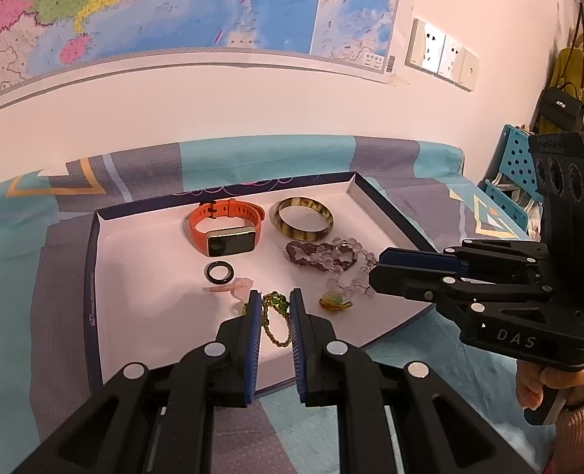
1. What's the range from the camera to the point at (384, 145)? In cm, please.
41.3 centimeters
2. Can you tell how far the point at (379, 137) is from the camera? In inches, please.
16.5 inches
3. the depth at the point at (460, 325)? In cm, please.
10.2 centimeters
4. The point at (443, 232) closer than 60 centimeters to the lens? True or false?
true
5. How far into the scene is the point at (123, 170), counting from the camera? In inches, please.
9.8 inches
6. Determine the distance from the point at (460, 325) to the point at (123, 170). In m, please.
0.329 meters
